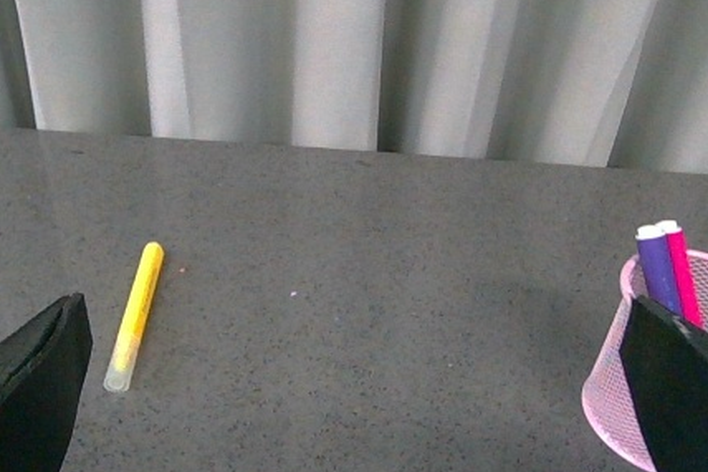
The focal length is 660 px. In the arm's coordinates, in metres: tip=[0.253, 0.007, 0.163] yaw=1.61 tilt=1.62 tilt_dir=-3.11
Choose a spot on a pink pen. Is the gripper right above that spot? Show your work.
Pink pen: pixel (674, 232)
Where the gripper would land: below the picture
Error right in the picture ≈ 0.194 m
Error up in the picture ≈ 0.208 m
Picture right, in the arm's axes = (cos(yaw), sin(yaw)) = (cos(1.61), sin(1.61)) = (-0.039, 0.999)
Picture up, in the arm's axes = (-sin(yaw), cos(yaw)) = (-0.999, -0.039)
Move = error right × picture right + error up × picture up = 0.194 × (-0.039, 0.999) + 0.208 × (-0.999, -0.039) = (-0.215, 0.186) m
Target = tip + move = (0.253, 0.007) + (-0.215, 0.186) = (0.038, 0.193) m
Distance to move = √((-0.215)² + 0.186²) = 0.284 m
Lined up (within 0.02 m)? 0.284 ≥ 0.02, so no
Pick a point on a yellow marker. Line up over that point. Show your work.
Yellow marker: pixel (121, 365)
Where the gripper would land: below the picture
Error right in the picture ≈ -0.106 m
Error up in the picture ≈ 0.233 m
Picture right, in the arm's axes = (cos(yaw), sin(yaw)) = (cos(1.61), sin(1.61)) = (-0.039, 0.999)
Picture up, in the arm's axes = (-sin(yaw), cos(yaw)) = (-0.999, -0.039)
Move = error right × picture right + error up × picture up = -0.106 × (-0.039, 0.999) + 0.233 × (-0.999, -0.039) = (-0.229, -0.115) m
Target = tip + move = (0.253, 0.007) + (-0.229, -0.115) = (0.024, -0.108) m
Distance to move = √((-0.229)² + (-0.115)²) = 0.256 m
Lined up before moving (within 0.02 m)? 0.256 ≥ 0.02, so no
